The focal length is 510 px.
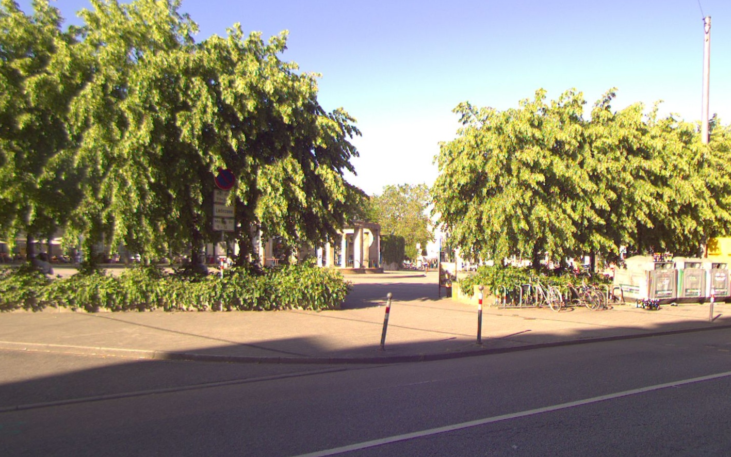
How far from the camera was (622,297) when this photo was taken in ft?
55.9

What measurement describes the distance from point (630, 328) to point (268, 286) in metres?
9.16

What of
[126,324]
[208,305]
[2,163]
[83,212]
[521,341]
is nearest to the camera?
[521,341]

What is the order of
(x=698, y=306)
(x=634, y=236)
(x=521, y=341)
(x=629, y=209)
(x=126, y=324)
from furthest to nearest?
(x=634, y=236) → (x=629, y=209) → (x=698, y=306) → (x=126, y=324) → (x=521, y=341)

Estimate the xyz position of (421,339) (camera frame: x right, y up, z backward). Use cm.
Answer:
(106, -201, -941)

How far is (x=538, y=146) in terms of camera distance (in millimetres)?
16098

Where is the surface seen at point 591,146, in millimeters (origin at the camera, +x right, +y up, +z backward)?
(7561, 2645, -16455)

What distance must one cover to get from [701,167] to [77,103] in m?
20.1

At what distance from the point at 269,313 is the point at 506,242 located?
7.86 meters

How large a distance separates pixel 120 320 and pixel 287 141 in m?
5.79

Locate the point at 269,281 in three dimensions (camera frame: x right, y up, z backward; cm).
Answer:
(-261, -140, -1413)

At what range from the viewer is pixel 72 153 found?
38.1 ft

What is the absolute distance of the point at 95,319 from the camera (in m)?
11.4

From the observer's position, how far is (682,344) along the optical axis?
28.8 ft

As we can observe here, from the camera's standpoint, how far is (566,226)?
15.4 meters

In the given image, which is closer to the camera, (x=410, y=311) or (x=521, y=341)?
(x=521, y=341)

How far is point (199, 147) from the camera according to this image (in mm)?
13094

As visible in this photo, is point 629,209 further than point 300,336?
Yes

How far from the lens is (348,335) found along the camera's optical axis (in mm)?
9828

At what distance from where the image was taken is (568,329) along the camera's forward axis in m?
10.7

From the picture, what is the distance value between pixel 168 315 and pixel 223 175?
3.81m

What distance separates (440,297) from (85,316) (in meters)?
10.3
